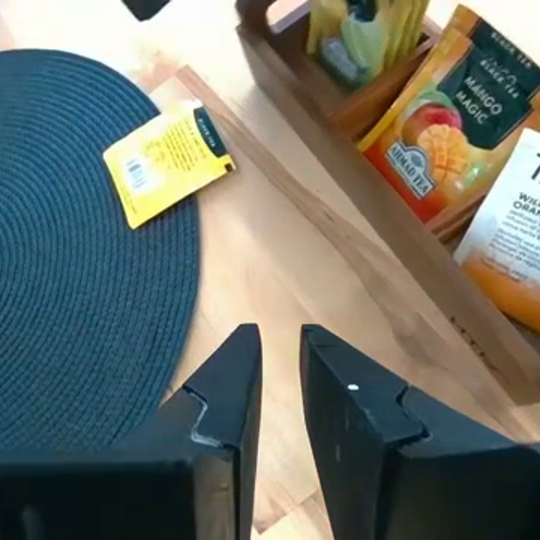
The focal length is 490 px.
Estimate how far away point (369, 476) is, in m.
0.07
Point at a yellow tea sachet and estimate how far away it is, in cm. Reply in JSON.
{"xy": [170, 158], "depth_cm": 30.9}
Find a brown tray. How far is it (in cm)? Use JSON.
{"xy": [539, 369], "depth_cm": 19.0}
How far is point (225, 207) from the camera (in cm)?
30.0
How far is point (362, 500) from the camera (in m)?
0.07
